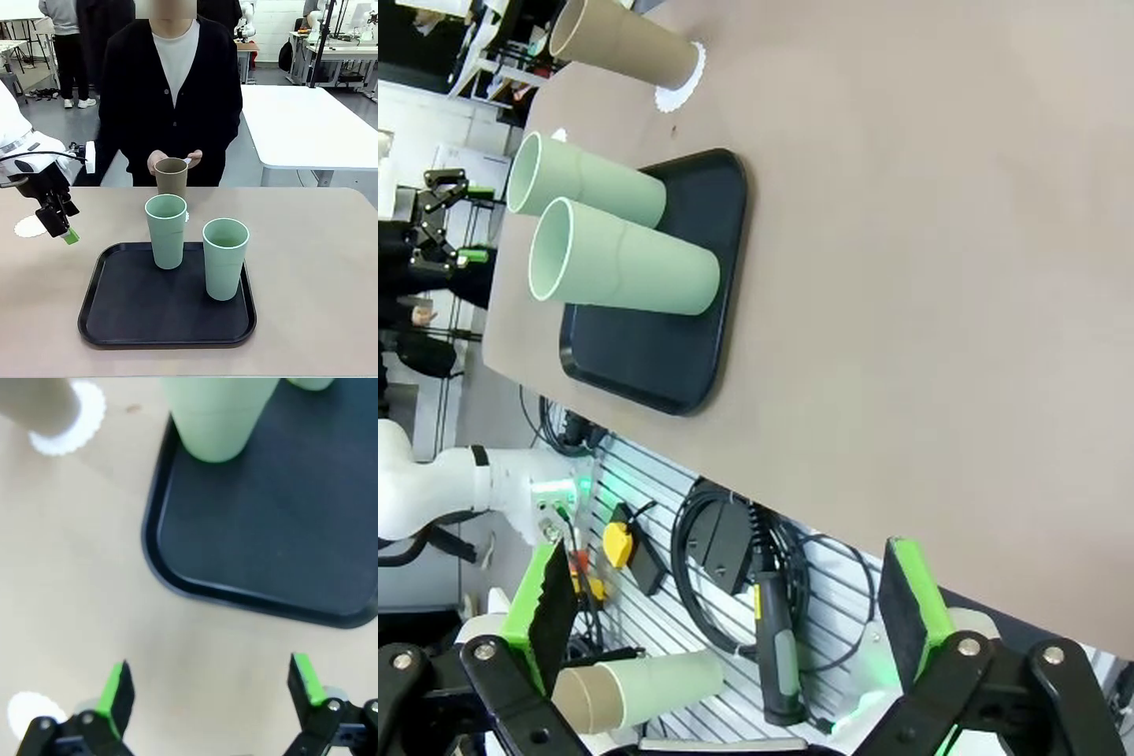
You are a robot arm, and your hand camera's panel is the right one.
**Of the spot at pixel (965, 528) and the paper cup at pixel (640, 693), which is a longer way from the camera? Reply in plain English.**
Between the spot at pixel (965, 528) and the paper cup at pixel (640, 693), the more distant from the lens is the paper cup at pixel (640, 693).

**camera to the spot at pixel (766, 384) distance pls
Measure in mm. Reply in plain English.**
The distance between the lens and the spot at pixel (766, 384) is 475 millimeters.

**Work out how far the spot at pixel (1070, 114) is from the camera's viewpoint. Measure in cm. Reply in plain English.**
The spot at pixel (1070, 114) sits 29.8 centimeters from the camera.

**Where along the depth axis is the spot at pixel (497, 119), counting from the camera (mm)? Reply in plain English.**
The camera is separated from the spot at pixel (497, 119) by 3506 millimeters.

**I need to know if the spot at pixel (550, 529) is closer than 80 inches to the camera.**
Yes

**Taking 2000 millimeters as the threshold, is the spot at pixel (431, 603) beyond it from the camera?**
Yes

